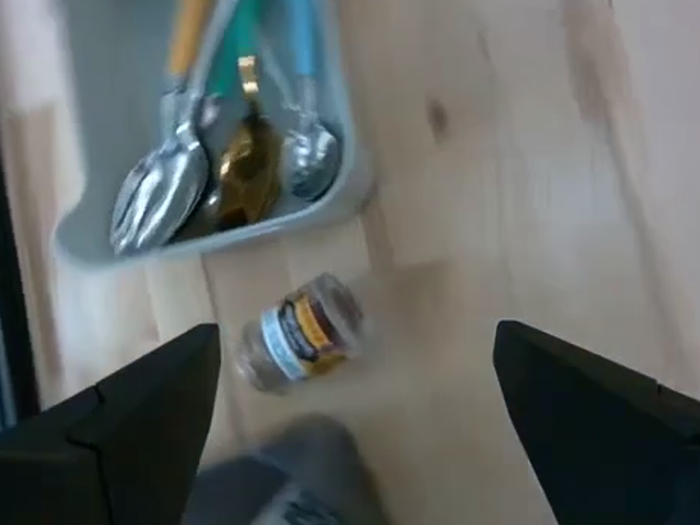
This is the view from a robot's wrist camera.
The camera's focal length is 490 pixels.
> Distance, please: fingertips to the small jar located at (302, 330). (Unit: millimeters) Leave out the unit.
112
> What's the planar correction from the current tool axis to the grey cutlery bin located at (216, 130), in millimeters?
left by 60; up by 30
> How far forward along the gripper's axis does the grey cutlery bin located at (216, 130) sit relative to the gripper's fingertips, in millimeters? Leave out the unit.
161
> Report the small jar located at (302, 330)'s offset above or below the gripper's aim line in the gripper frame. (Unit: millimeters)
down by 51
